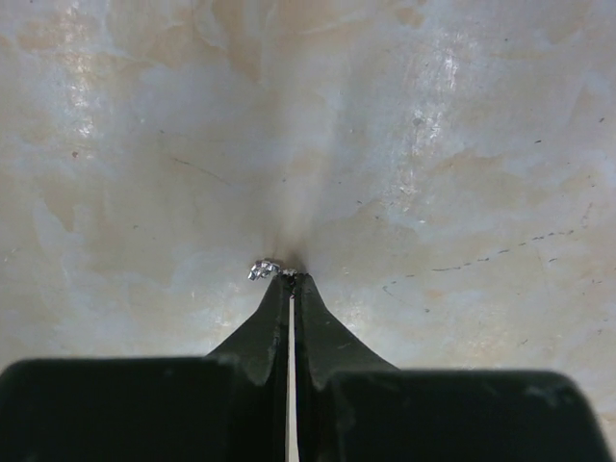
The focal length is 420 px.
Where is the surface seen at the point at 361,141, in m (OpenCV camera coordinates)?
(0.016, -0.027, 0.125)

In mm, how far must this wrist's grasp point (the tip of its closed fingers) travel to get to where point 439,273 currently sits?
53

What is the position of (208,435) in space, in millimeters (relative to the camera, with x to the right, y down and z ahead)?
(-7, 15, 30)

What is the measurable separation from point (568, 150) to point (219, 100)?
0.108m

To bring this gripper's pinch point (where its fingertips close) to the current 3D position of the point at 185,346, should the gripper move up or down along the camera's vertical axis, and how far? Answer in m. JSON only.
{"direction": "down", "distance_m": 0.027}

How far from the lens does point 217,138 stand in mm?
121

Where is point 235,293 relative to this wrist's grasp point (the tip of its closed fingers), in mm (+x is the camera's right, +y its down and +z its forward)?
(-22, 3, 3)

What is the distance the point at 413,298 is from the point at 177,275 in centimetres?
8.8

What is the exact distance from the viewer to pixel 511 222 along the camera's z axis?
0.473 feet

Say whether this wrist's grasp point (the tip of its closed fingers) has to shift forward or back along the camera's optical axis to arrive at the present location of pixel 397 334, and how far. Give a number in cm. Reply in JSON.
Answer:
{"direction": "forward", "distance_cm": 2.0}

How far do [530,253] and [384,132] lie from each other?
7.4 centimetres

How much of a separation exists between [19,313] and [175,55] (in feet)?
0.373

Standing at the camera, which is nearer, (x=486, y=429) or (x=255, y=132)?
(x=486, y=429)

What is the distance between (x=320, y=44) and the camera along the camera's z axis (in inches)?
4.34

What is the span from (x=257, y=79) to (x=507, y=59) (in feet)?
0.227

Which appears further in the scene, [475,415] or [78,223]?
[78,223]

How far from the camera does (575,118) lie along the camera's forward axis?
0.126 meters

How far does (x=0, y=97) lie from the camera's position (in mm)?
111

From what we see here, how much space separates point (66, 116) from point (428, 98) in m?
0.103

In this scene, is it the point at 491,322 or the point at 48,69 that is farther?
the point at 491,322

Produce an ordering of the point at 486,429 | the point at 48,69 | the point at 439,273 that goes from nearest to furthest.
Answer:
the point at 486,429 < the point at 48,69 < the point at 439,273

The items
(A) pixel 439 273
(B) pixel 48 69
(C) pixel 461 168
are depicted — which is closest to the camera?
(B) pixel 48 69

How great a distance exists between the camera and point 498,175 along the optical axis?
0.441 ft

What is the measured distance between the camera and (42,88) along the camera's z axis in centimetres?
11.0

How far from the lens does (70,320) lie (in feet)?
0.503

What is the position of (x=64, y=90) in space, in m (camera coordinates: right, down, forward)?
(-0.067, -0.039, 0.111)

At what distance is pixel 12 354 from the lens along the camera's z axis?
16.1cm
